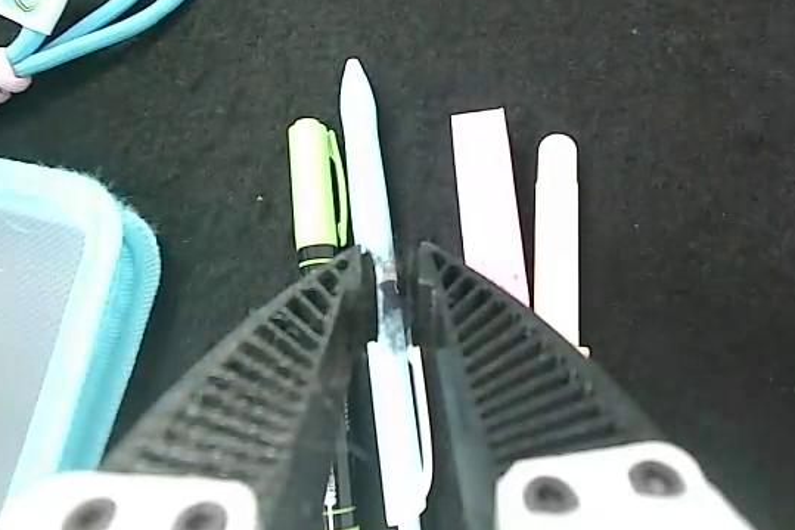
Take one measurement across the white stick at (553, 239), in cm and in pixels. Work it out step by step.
True span ~ 1.3 cm
Edges: (534, 240), (578, 239)
Span in the image = sqrt((578 - 534)**2 + (240 - 239)**2) = 44 px
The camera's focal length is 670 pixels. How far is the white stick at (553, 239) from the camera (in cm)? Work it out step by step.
Distance = focal length * true span / span in the image = 670 * 1.3 / 44 = 19.8 cm
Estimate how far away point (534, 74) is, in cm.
21.5
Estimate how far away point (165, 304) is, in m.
0.205
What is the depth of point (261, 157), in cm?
21.7
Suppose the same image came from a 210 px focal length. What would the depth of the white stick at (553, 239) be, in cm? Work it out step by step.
Distance = focal length * true span / span in the image = 210 * 1.3 / 44 = 6.2 cm
